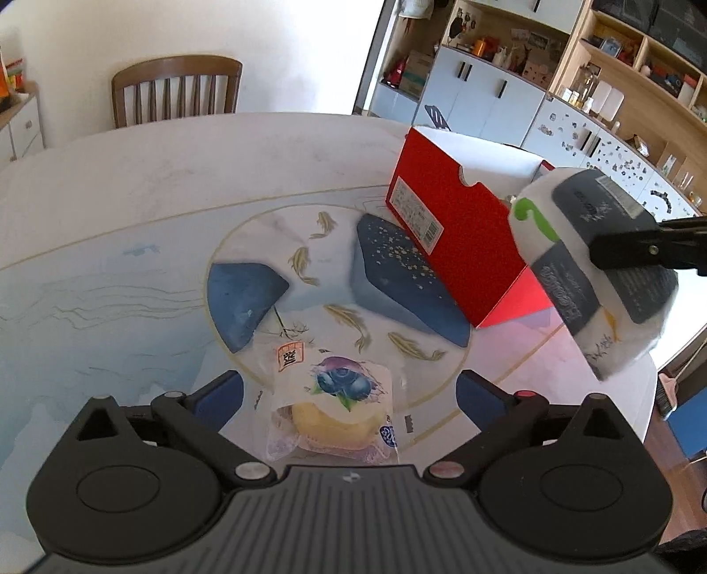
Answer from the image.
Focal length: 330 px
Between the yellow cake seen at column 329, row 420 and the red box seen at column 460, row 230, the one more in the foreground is the yellow cake.
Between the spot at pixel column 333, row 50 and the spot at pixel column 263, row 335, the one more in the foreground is the spot at pixel column 263, row 335.
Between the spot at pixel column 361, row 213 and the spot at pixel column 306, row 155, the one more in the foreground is the spot at pixel column 361, row 213.
